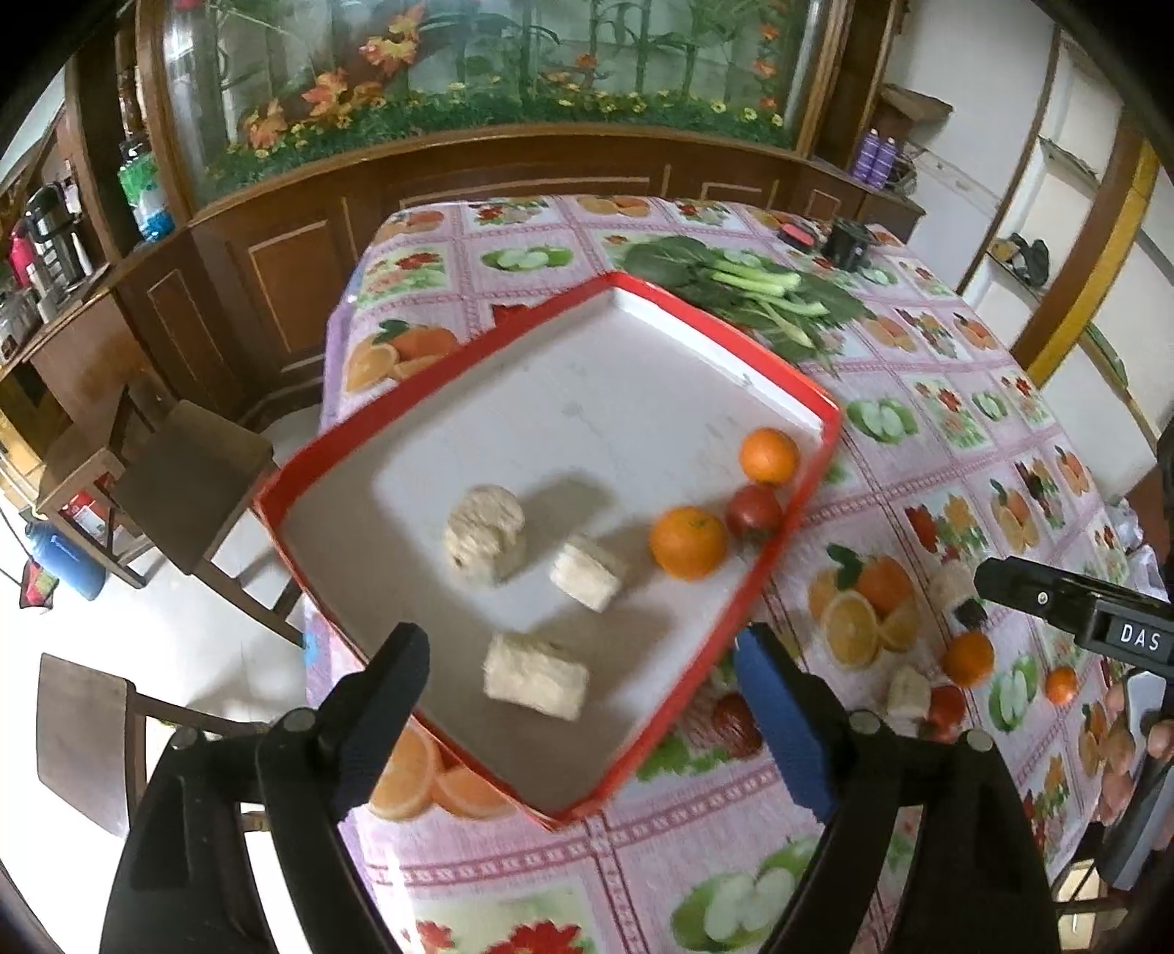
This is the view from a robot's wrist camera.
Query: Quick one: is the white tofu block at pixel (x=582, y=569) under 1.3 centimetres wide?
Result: Nope.
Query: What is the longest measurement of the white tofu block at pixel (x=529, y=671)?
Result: I'd put the white tofu block at pixel (x=529, y=671) at 3.8 centimetres.
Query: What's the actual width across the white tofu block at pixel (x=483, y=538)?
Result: 3.3 centimetres or so.
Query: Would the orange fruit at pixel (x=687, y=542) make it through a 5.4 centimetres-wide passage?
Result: Yep.
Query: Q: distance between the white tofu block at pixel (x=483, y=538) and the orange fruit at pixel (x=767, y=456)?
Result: Somewhere around 15.4 centimetres.
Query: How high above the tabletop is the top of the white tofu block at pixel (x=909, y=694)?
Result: It reaches 2.3 centimetres.
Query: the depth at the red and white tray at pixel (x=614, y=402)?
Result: It's about 27.0 centimetres away.
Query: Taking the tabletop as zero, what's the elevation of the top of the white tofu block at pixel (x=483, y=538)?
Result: Its top is 3.8 centimetres up.
